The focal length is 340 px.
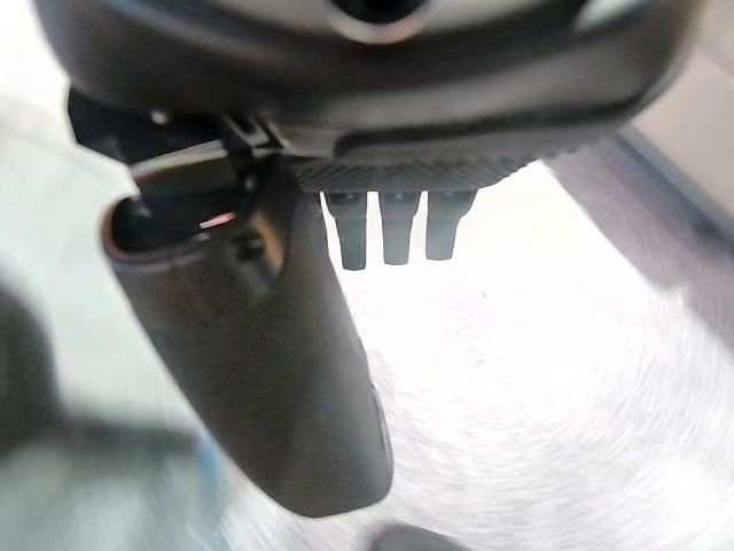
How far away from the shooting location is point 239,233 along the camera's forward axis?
5.1 centimetres

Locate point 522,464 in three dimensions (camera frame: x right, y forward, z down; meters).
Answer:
(0.177, 0.393, 0.204)

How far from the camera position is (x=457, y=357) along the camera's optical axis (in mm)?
465

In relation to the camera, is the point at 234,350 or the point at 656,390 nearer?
the point at 234,350

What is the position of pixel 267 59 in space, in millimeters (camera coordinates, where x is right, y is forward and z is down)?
(-12, 41, -27)

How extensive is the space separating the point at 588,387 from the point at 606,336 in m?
0.08

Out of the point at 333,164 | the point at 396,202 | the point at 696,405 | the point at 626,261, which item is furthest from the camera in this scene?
the point at 626,261

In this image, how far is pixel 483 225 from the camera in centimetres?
58.9

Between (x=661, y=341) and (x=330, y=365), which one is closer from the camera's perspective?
(x=330, y=365)

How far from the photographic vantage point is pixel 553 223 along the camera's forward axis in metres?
0.58

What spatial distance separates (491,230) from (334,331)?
56.6 cm

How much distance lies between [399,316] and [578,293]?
0.27 m

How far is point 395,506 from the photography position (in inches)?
15.10

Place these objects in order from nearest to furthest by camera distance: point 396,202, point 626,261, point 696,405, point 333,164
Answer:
point 333,164 < point 396,202 < point 696,405 < point 626,261

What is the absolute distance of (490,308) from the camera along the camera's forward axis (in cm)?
50.2

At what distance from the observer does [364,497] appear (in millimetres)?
89

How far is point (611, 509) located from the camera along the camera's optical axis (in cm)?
36.6

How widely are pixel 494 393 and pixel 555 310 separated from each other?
158 millimetres

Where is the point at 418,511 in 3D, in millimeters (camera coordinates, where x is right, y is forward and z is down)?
(56, 379, 248)

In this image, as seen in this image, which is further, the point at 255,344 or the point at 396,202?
the point at 396,202

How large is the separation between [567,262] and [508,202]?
0.15 m

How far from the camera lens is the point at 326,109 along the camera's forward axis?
1.83 inches
